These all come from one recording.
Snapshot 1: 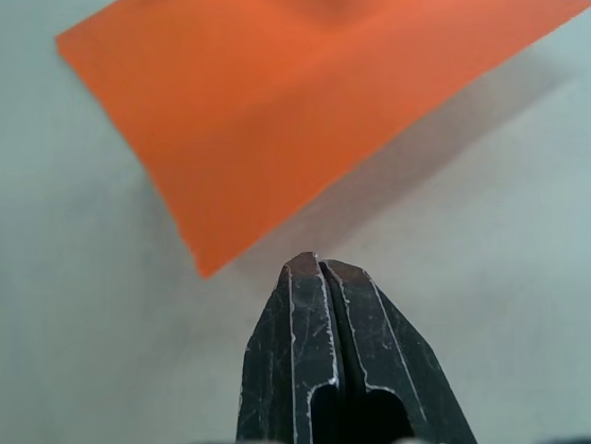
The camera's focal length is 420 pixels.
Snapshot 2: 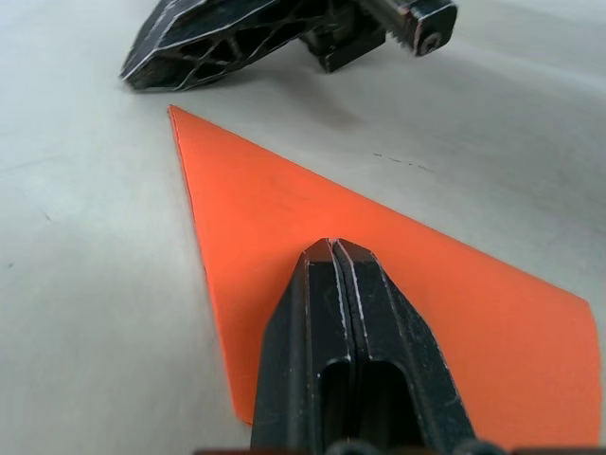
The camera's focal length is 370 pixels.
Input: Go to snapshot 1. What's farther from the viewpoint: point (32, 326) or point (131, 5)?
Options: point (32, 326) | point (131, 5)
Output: point (131, 5)
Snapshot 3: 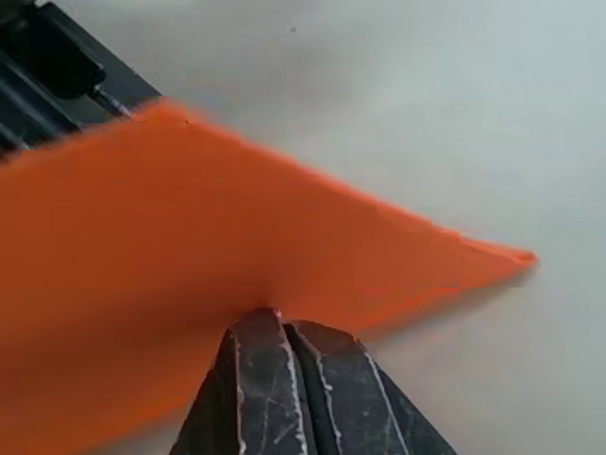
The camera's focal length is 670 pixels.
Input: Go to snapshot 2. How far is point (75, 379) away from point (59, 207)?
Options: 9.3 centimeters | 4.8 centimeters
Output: 4.8 centimeters
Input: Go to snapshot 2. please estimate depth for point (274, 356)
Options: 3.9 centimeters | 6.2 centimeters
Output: 6.2 centimeters
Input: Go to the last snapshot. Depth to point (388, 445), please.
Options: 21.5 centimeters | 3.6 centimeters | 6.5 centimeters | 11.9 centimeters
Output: 6.5 centimeters
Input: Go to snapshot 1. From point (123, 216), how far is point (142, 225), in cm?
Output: 0.8 centimeters
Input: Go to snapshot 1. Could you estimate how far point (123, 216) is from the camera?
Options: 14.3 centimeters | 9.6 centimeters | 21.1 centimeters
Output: 14.3 centimeters
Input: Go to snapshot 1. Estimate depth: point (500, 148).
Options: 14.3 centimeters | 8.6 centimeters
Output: 14.3 centimeters
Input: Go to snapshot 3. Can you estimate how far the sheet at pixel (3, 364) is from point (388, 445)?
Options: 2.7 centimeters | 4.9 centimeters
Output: 4.9 centimeters
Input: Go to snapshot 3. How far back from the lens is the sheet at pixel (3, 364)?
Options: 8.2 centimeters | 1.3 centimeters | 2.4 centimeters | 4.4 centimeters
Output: 8.2 centimeters
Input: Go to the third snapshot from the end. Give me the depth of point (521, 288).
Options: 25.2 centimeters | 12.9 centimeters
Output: 12.9 centimeters
